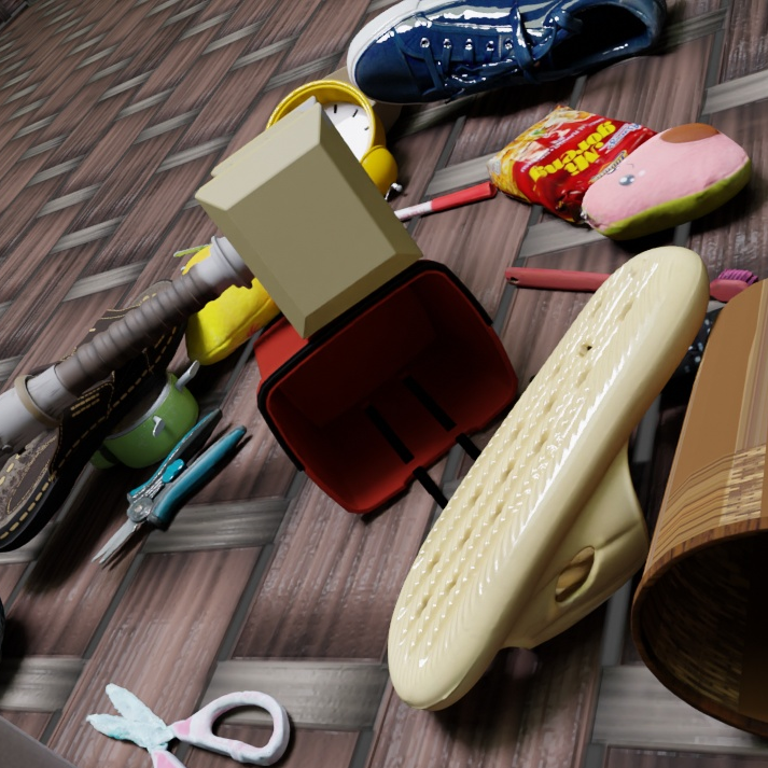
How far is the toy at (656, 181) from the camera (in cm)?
66.8
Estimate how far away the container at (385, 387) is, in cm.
60.6
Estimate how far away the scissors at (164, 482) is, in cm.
75.5
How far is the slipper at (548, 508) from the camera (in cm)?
50.0
